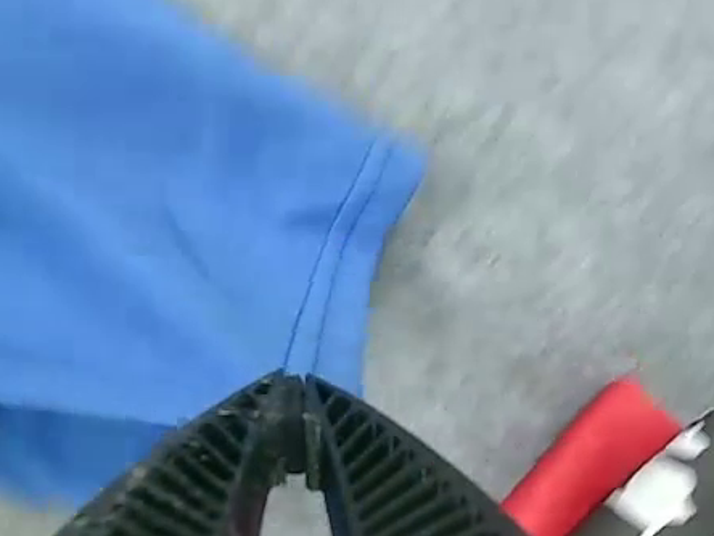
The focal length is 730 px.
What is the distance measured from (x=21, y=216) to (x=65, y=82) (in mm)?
41

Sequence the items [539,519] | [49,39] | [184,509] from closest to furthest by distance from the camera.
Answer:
[184,509] < [49,39] < [539,519]

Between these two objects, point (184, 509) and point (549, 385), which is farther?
point (549, 385)

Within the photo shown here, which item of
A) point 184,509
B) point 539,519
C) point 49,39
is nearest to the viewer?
point 184,509

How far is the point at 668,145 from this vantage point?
261 mm

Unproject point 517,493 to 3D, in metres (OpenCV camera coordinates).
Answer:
(0.057, 0.080, 0.257)

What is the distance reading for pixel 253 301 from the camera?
226 mm

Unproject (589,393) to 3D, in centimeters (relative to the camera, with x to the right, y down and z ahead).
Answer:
(8.5, 4.6, 26.6)

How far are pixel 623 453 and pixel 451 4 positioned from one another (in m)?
0.161

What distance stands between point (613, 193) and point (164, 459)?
7.95 inches

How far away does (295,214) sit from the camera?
22.8cm

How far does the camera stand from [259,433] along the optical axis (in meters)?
0.115

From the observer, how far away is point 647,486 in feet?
0.774

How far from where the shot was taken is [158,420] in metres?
0.218

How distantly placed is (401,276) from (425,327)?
0.79 inches

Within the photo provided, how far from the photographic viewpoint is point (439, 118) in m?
0.245

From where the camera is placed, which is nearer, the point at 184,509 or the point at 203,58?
the point at 184,509

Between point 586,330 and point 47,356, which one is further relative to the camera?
point 586,330

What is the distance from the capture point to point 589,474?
250 millimetres

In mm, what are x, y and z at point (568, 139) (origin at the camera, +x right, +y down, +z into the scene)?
(73, -44, 254)

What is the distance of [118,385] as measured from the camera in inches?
8.58

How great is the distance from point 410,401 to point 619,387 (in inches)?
2.85

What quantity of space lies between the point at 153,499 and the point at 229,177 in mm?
143
